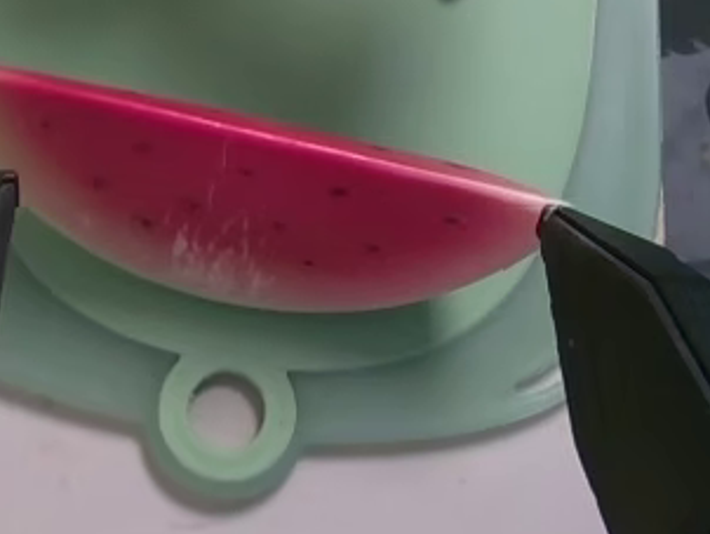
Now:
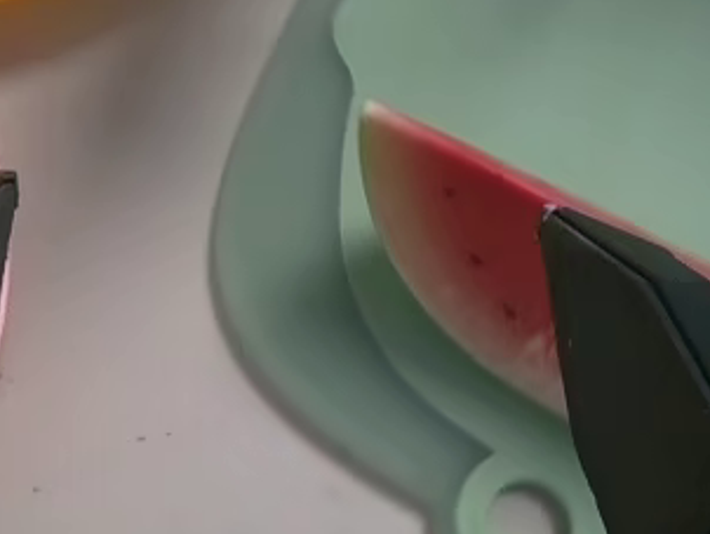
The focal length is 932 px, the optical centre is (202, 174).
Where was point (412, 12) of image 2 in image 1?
out of view
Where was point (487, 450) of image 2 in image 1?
[174, 356]
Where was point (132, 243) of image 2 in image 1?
out of view
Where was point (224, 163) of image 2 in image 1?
out of view
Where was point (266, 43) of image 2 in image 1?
out of view
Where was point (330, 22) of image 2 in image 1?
out of view
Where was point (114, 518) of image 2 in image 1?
out of view
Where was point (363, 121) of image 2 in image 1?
out of view
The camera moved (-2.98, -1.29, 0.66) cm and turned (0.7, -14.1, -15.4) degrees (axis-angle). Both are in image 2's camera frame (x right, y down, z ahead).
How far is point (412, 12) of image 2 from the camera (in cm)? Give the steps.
Match in image 1: out of view, so can't triangulate
Depth by eye ≈ 25.5 cm
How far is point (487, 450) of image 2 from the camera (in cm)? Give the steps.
Match in image 1: (174, 356)
Lens distortion: small
Without the rotation = (174, 356) rotated by (-0.7, 14.1, 15.4) degrees = (353, 388)
Disparity in x = 353 - 487 = -134 px
Pixels from centre = 353 - 202 = 151 px
Depth = (focal length * move right - pixels from centre * move ahead) / disparity = (932 * (-2.98) - 151 * 0.66) / (-134) = (-2777.36 - 99.66) / (-134) = -2877.02 / (-134) = 21.5 cm
